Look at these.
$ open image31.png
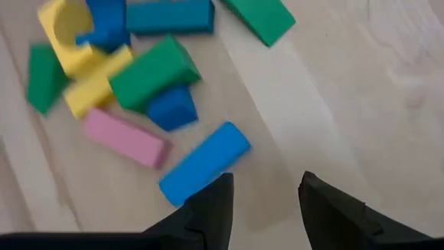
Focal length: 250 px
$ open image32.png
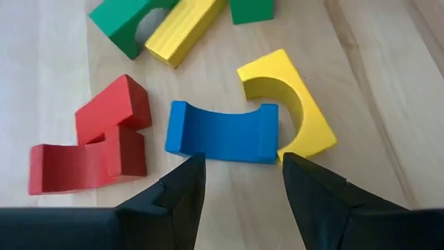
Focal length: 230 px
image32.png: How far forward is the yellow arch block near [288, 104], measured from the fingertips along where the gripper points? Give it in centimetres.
about 4.0 centimetres
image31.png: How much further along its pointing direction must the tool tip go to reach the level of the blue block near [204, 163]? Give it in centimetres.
about 7.0 centimetres
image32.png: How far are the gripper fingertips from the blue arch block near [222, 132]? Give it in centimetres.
about 3.4 centimetres
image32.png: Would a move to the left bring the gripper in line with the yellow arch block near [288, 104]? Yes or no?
no
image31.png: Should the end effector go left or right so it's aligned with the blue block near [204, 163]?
left
